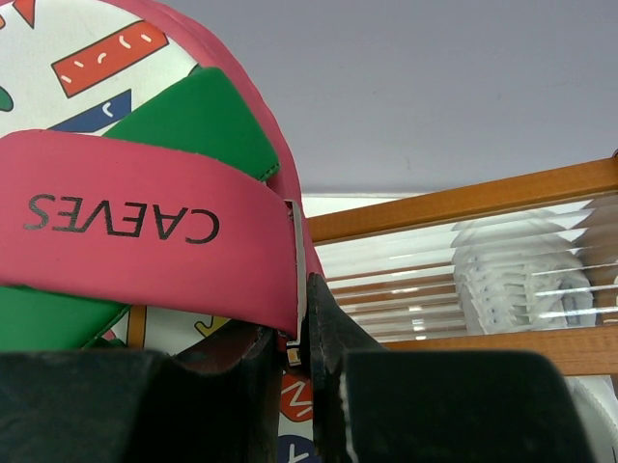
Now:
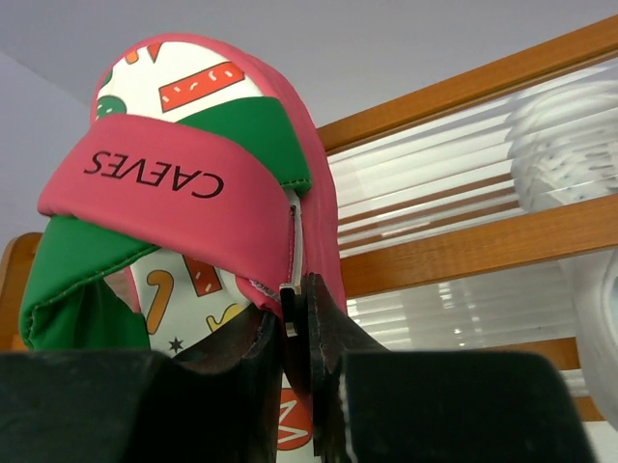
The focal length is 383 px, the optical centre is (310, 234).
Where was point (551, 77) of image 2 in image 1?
[466, 218]
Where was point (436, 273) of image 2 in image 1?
hidden
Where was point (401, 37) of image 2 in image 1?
[381, 122]
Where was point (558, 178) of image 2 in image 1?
[479, 290]
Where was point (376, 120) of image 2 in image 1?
[326, 225]
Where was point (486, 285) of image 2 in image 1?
hidden
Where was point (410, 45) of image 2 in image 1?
[389, 130]
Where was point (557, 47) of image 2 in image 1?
[473, 194]
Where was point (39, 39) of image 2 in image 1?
hidden
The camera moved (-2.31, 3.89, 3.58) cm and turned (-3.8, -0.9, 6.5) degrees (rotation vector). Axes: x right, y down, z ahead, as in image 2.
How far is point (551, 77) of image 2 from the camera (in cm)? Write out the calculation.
In image 1: (466, 218)
Lens distortion: small
Without the rotation = (466, 218) rotated by (3.8, 0.9, -6.5) degrees = (470, 174)
Shift in y = 174 - 77 = 97 px
Pixels from centre = 174 - 234 = -60 px
Depth = (focal length * move down - pixels from centre * move ahead) / shift = (383 * 3.89 - (-60) * 3.58) / 97 = (1489.87 - (-214.8)) / 97 = 1704.67 / 97 = 17.6 cm
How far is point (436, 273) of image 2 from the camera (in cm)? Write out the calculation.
In image 1: hidden, so can't triangulate
Estimated depth: about 16.6 cm
